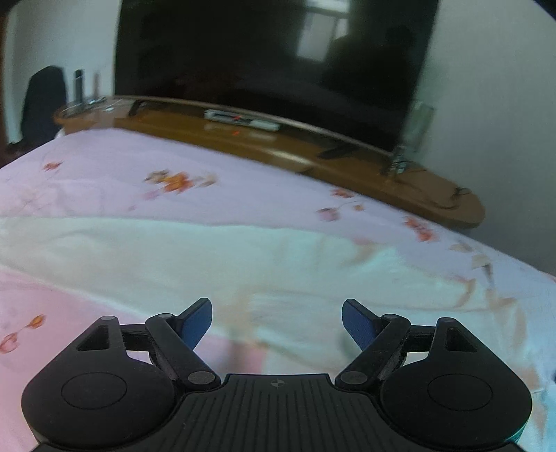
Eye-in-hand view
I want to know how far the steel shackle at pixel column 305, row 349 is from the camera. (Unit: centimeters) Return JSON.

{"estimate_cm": null}

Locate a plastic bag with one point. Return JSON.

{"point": null}

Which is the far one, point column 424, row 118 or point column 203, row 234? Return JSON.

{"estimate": "point column 424, row 118"}

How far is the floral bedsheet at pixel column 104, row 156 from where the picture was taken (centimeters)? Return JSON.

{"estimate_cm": 37.0}

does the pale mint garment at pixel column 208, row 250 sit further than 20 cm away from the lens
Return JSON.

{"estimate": true}

